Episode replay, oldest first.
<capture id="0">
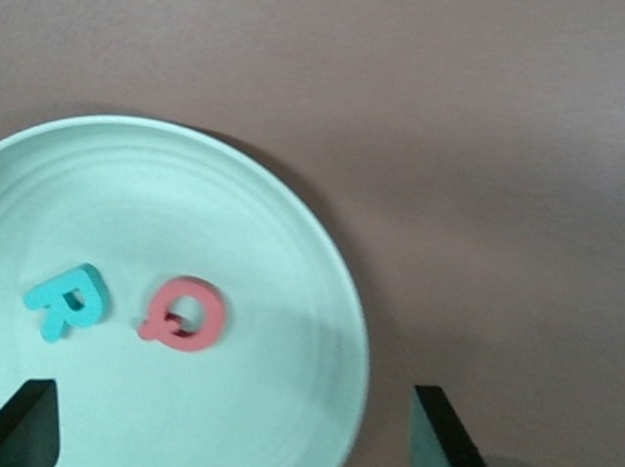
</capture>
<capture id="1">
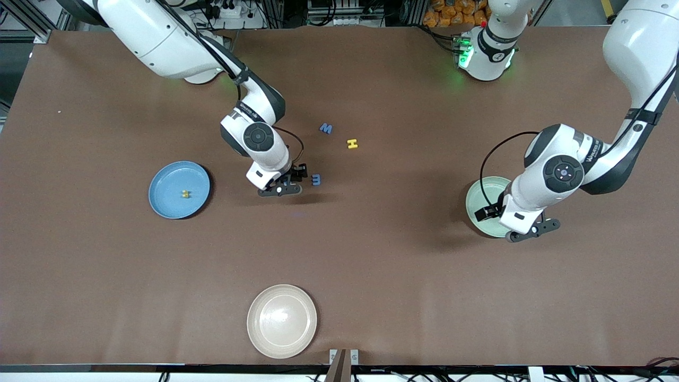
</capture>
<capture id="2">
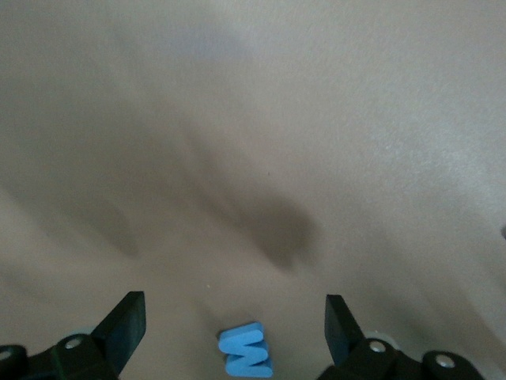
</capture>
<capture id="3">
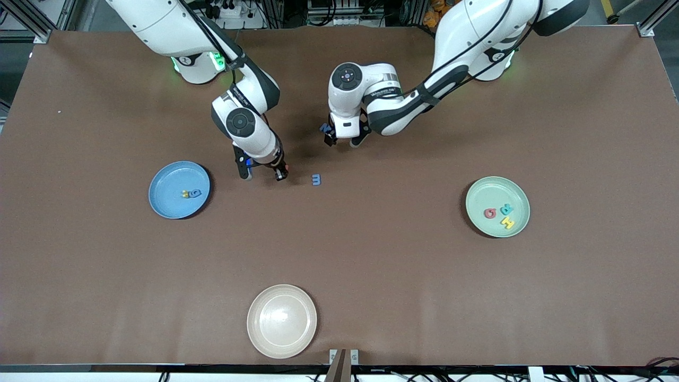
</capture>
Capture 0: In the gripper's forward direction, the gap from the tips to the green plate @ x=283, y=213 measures 79 mm.
